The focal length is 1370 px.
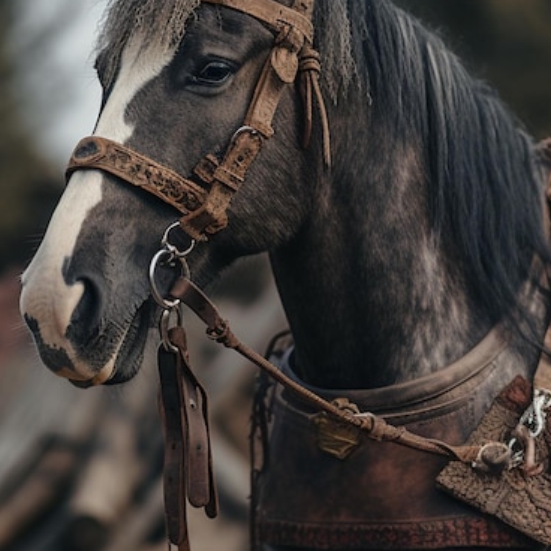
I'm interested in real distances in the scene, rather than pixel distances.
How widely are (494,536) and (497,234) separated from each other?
23.5 inches

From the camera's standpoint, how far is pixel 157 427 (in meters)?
7.63

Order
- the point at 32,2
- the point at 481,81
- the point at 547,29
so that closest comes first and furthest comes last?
1. the point at 481,81
2. the point at 547,29
3. the point at 32,2

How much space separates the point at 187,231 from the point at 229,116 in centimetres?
22

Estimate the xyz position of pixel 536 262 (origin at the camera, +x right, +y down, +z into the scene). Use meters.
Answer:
(0.52, -0.03, 2.72)

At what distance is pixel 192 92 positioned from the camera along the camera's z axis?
2.40 m

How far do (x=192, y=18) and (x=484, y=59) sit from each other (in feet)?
49.7

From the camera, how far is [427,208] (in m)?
2.63

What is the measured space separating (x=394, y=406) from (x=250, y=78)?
0.66m

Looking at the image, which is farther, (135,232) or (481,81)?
(481,81)

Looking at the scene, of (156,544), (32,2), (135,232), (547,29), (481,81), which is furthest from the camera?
(32,2)

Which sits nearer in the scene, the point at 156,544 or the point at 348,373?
the point at 348,373

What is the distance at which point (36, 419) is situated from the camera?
7.57 m

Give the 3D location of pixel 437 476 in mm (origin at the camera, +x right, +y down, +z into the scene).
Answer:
(294, 364, 2466)

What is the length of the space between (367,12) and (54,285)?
33.1 inches

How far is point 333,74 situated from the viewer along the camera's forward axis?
2.51m

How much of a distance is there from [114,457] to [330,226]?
4.88 m

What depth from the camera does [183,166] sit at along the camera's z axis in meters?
2.37

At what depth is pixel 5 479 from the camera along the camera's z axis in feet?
23.3

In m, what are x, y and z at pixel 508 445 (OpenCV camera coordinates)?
(0.42, 0.31, 2.48)

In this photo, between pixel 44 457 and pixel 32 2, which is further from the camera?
pixel 32 2

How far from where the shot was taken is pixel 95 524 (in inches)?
268

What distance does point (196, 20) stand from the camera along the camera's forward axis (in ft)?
7.92
